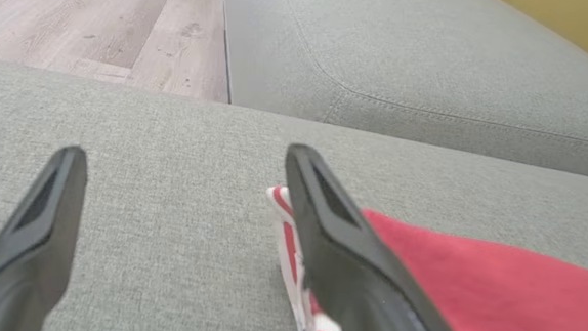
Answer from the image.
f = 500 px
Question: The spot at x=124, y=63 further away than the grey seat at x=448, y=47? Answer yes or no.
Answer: yes

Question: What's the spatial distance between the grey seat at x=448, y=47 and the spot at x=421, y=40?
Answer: 3.3 centimetres

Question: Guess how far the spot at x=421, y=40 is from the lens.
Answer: 68.5 centimetres

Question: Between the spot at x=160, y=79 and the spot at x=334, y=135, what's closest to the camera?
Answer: the spot at x=334, y=135

